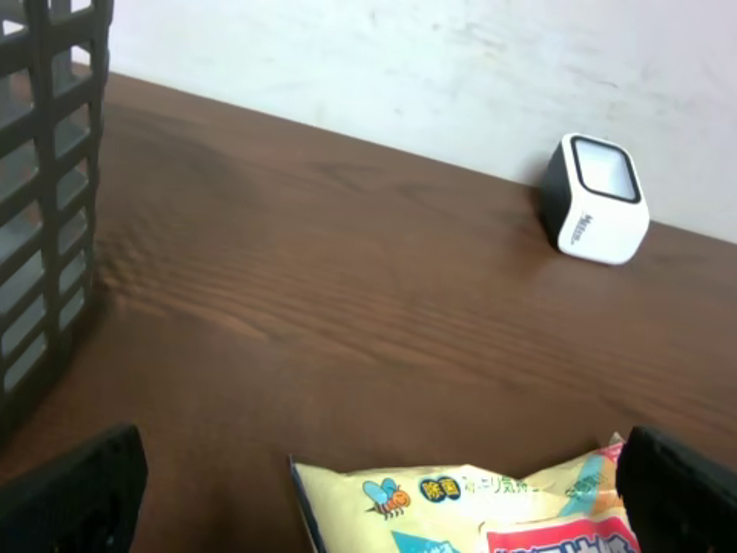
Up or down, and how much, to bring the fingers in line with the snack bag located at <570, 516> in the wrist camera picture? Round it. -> 0.12 m down
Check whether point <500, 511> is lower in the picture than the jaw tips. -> yes
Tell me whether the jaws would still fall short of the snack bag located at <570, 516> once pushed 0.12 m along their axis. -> no
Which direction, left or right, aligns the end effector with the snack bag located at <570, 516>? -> right
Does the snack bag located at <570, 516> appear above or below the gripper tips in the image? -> below
